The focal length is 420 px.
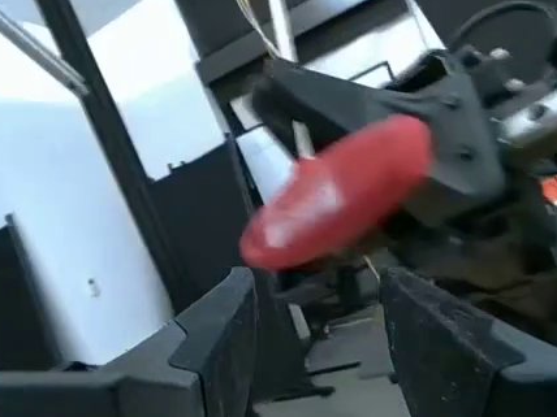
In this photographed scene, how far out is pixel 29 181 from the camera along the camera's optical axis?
255.2 cm

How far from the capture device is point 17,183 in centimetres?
249.8

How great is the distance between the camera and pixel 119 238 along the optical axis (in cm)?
290.3

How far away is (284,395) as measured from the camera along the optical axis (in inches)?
110.99

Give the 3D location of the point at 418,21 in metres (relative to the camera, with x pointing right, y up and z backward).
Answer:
(0.888, 1.191, -2.662)

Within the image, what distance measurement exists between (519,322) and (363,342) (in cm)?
309.2

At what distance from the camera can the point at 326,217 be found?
0.108 m

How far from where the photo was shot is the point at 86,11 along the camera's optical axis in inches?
116.13

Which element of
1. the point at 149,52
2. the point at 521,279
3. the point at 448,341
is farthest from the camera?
the point at 149,52

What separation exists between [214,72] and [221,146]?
53.3 cm

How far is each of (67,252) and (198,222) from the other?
877 millimetres

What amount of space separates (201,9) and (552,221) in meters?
3.157

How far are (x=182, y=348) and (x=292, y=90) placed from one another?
9.0 cm

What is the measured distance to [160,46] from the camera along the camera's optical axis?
3088 mm

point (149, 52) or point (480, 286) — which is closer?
point (480, 286)

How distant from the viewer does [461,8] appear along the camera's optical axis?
2.523 meters

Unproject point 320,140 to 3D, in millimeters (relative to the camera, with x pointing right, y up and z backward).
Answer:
(14, 22, -136)

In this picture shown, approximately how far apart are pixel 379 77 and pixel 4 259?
8.299ft

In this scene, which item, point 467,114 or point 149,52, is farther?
point 149,52

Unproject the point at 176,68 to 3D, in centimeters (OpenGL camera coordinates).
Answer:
(-75.1, 103.2, -308.8)

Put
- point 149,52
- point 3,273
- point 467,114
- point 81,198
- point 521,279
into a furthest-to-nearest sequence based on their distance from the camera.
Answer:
point 149,52 → point 81,198 → point 3,273 → point 521,279 → point 467,114

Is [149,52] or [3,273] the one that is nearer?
[3,273]

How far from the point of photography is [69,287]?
257.3 centimetres
